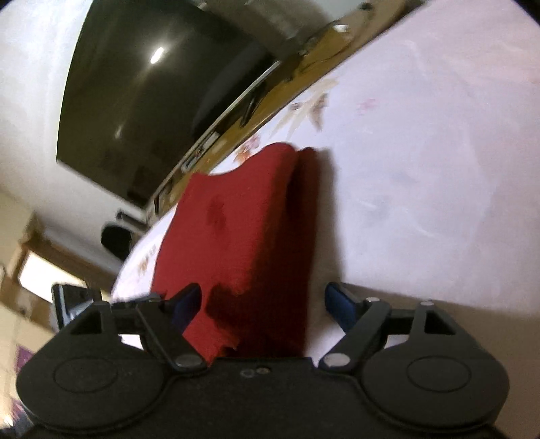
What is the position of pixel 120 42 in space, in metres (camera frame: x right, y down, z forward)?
(-0.498, -0.662, 0.596)

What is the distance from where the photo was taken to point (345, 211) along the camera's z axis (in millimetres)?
177

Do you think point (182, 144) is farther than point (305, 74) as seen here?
Yes

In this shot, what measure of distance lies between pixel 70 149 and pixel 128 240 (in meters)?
1.353

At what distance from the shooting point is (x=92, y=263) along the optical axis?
2945 millimetres

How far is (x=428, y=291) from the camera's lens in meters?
0.105

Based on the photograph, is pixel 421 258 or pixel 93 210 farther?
pixel 93 210

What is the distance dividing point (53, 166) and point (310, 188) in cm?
229.5

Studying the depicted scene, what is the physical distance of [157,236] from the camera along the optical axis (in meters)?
0.634

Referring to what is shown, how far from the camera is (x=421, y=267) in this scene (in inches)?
4.49

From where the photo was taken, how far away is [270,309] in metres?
0.152

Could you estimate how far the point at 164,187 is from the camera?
1269mm

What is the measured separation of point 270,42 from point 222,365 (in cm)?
89.1

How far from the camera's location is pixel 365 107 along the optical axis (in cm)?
21.2

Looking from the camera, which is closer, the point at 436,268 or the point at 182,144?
the point at 436,268

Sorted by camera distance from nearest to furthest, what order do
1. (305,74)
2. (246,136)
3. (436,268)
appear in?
1. (436,268)
2. (305,74)
3. (246,136)

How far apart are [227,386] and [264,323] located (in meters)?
0.097

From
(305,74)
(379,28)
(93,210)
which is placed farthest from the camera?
(93,210)

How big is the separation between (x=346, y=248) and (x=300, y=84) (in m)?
0.620

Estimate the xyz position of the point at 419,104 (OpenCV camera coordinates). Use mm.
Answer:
(127, -102, 157)

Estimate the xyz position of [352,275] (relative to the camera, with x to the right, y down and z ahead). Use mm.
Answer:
(56, 27, 148)

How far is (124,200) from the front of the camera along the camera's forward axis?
1389 mm
